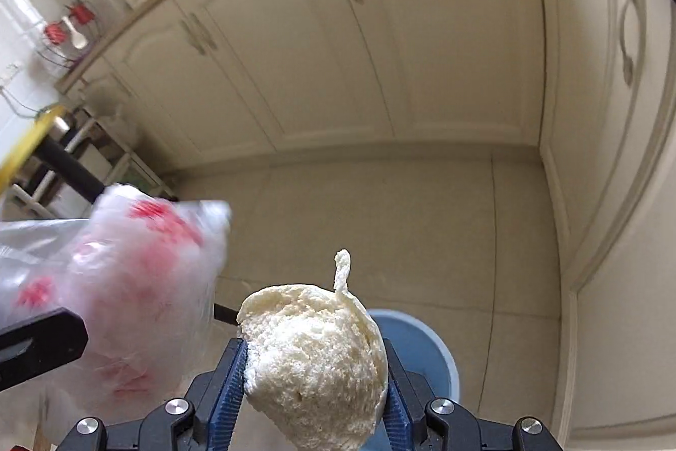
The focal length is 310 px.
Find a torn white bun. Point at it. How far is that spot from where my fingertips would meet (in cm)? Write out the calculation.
Where the fingertips would meet: at (308, 354), depth ≈ 12.9 cm
Torn white bun: at (315, 357), depth ≈ 9.5 cm
Forward = object depth − fingertip depth = 9.5 − 12.9 = -3.4 cm
Right of the fingertips ≈ 0.2 cm
Down from the fingertips ≈ -0.9 cm
Total distance = √(forward² + right² + down²) = √((-3.4)² + 0.2² + (-0.9)²) = 3.5 cm
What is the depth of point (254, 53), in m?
0.652
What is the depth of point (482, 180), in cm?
72.5
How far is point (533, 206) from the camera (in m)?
0.632
